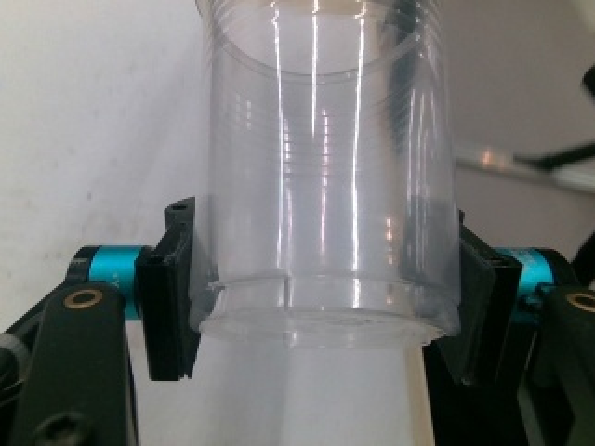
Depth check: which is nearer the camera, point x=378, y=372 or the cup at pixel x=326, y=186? cup at pixel x=326, y=186
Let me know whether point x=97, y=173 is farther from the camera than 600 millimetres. no
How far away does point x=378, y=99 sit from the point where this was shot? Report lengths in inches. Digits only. 3.6
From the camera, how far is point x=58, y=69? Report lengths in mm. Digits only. 324
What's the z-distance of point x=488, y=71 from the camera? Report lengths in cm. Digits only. 188.0
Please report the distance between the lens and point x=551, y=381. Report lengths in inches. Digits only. 2.9
